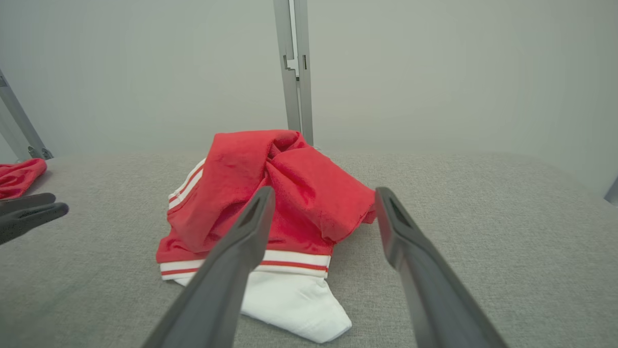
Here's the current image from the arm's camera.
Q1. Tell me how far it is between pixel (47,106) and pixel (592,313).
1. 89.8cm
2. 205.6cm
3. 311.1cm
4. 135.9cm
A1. 4. 135.9cm

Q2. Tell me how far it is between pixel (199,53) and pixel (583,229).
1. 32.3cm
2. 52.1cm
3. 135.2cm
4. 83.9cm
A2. 4. 83.9cm

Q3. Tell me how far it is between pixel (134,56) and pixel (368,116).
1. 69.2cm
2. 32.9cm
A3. 1. 69.2cm

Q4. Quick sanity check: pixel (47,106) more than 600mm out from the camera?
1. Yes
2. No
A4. 1. Yes

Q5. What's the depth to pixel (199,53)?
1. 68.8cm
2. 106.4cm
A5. 1. 68.8cm

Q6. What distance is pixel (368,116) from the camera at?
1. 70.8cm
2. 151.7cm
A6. 1. 70.8cm

